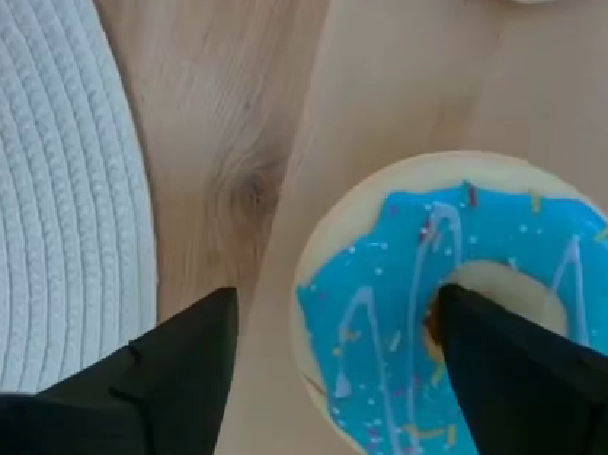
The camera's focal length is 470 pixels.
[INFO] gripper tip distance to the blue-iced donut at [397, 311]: 0.013 metres
